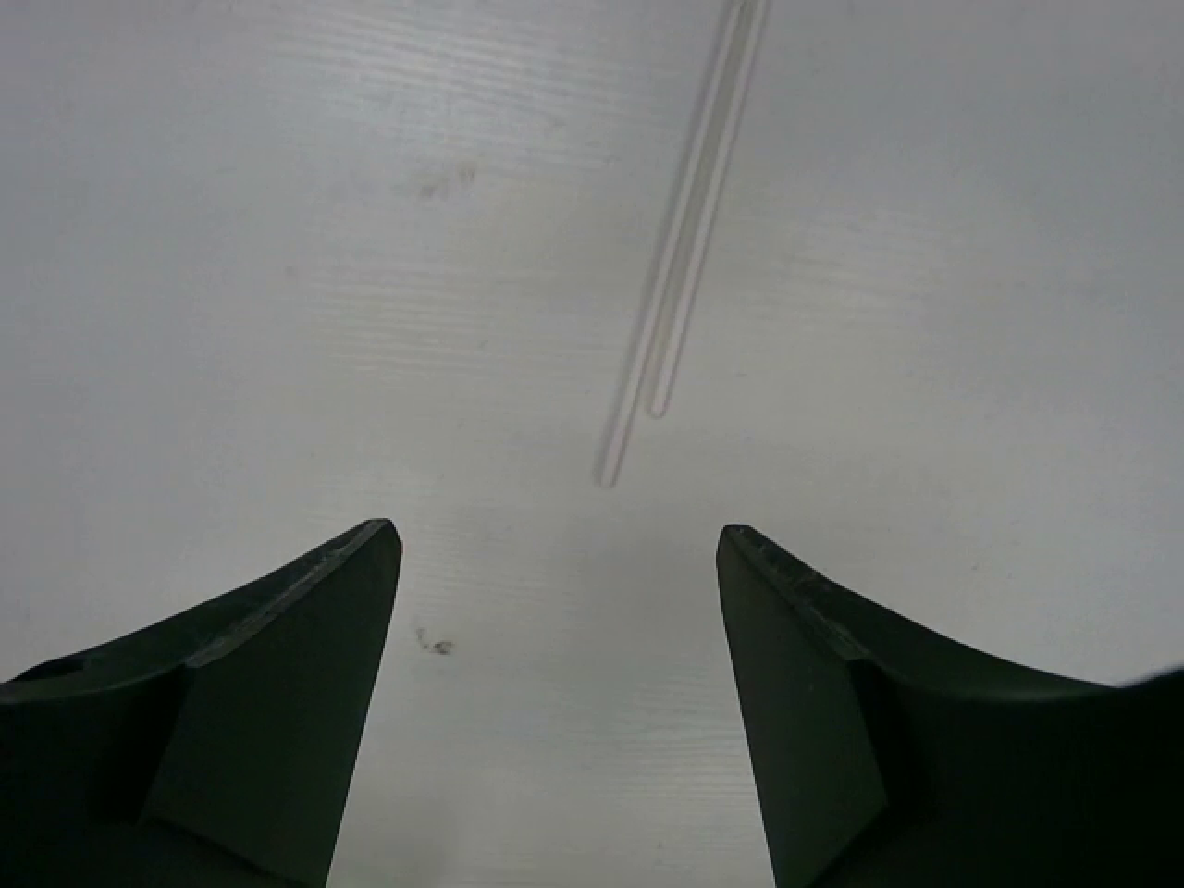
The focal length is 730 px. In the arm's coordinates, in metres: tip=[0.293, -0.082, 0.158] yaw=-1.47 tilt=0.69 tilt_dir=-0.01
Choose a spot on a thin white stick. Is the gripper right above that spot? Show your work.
Thin white stick: at (726, 143)
Spot straight below the gripper: (541, 427)
Gap right in the image ≈ 0.069 m
Gap up in the image ≈ 0.107 m
Image right, in the arm's axes = (cos(yaw), sin(yaw)) = (cos(-1.47), sin(-1.47)) = (0.101, -0.995)
Image up, in the arm's axes = (-sin(yaw), cos(yaw)) = (0.995, 0.101)
Move = gap right × image right + gap up × image up = 0.069 × (0.101, -0.995) + 0.107 × (0.995, 0.101) = (0.113, -0.058) m
Target = tip + move = (0.293, -0.082) + (0.113, -0.058) = (0.406, -0.140) m
Distance to move = √(0.113² + (-0.058)²) = 0.127 m
Lined up (within 0.02 m)? 0.127 ≥ 0.02, so no
